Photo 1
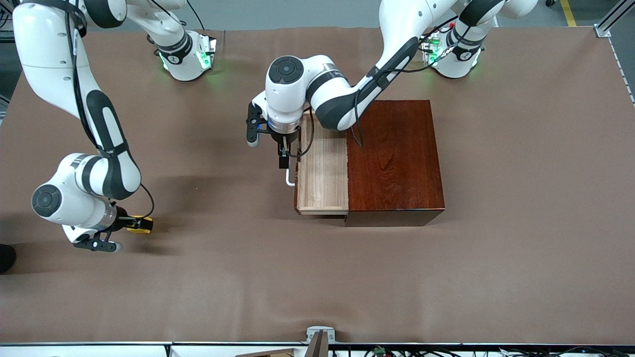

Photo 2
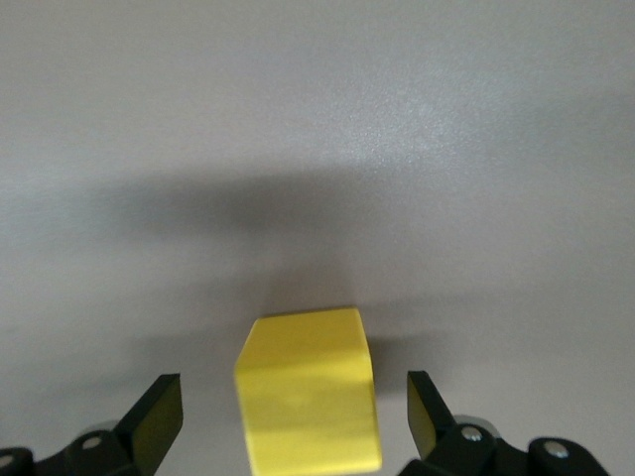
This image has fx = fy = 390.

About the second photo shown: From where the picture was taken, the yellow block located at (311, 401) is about 13.6cm away.
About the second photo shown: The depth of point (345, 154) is 16.6cm.
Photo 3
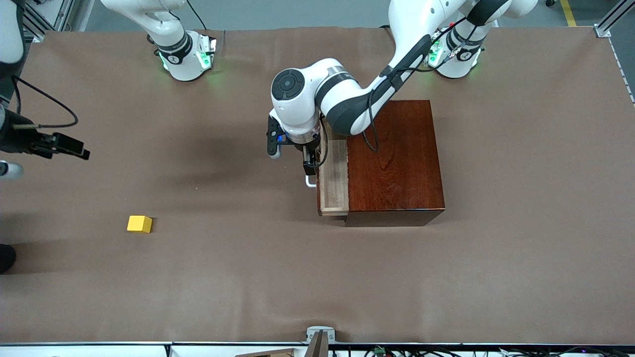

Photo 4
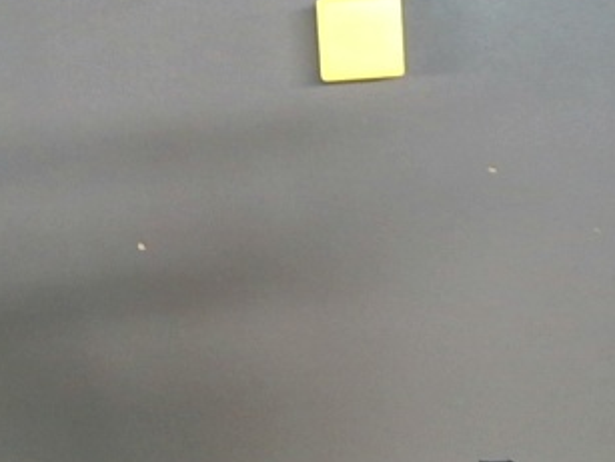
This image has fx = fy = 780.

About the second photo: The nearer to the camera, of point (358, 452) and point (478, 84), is point (358, 452).
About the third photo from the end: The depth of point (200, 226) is 17.1cm.
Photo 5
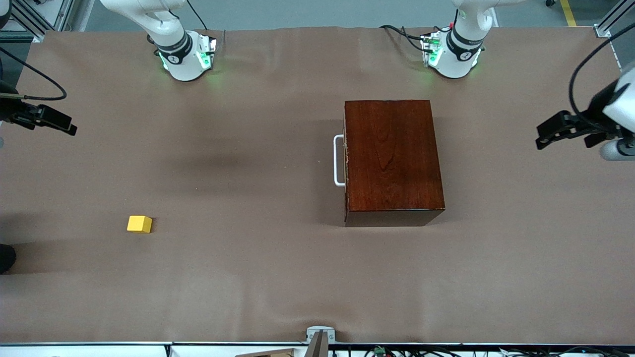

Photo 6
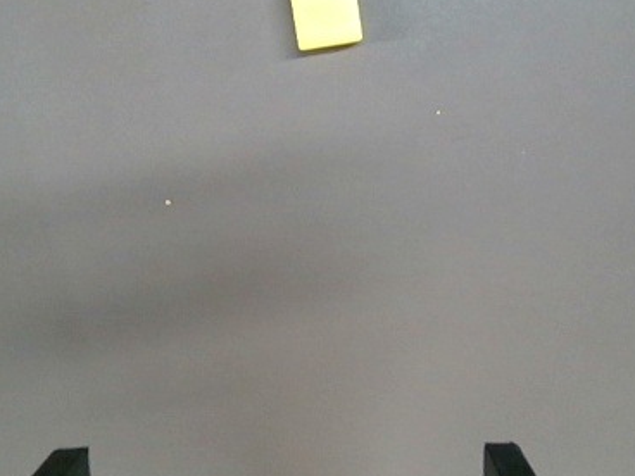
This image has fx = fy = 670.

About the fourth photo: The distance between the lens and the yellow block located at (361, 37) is 45.6cm.
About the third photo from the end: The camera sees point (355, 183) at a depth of 52.1cm.
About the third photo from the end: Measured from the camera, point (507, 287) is 53.2cm away.
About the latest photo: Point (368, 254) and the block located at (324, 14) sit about 21.0cm from each other.
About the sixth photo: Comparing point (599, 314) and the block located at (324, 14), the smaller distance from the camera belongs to the block located at (324, 14).
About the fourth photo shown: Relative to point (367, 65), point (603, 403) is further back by 8.9cm.
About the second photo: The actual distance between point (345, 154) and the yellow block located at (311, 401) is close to 10.0cm.
